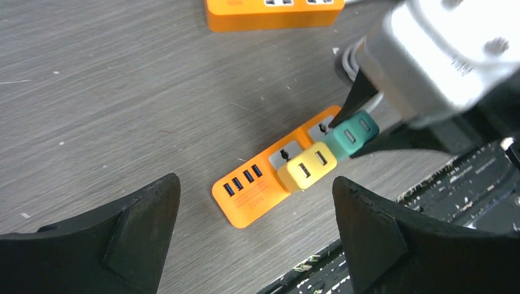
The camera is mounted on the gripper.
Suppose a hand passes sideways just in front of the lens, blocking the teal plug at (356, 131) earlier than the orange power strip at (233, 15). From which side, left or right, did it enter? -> right
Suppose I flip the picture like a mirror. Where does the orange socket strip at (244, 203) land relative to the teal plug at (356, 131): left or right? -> right
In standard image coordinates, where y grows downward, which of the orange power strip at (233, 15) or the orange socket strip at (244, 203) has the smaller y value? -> the orange power strip
